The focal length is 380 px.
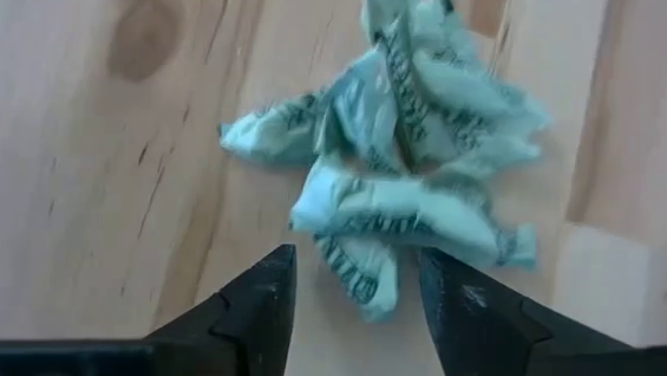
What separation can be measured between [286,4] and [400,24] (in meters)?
0.037

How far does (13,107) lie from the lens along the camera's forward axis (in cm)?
10.1

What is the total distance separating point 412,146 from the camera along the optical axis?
0.384 ft

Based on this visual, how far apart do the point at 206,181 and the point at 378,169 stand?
1.99 inches

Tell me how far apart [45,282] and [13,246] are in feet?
0.040

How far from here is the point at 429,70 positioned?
0.117 meters

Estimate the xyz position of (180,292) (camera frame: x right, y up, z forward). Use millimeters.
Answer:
(-44, -30, 108)

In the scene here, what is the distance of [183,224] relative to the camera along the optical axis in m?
0.110

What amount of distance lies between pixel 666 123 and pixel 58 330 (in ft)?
0.740

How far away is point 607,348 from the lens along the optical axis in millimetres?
55

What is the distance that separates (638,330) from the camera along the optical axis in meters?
0.146

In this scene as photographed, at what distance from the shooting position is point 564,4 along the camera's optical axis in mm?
147

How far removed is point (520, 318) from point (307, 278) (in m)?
0.066

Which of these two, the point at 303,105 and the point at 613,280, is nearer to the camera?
the point at 303,105

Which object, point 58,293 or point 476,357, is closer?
point 476,357

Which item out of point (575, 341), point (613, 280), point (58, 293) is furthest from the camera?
point (613, 280)

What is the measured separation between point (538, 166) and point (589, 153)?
24mm

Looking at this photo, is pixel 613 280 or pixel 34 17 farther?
pixel 613 280

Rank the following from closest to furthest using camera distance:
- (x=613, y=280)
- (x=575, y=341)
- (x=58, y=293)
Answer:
(x=575, y=341), (x=58, y=293), (x=613, y=280)

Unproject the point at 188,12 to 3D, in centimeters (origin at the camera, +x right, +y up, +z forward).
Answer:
(-4.3, 5.2, 11.4)

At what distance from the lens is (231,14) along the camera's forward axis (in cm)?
11.7

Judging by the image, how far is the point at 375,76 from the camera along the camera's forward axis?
0.110 metres

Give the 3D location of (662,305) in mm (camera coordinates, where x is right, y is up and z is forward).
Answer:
(130, -47, 150)
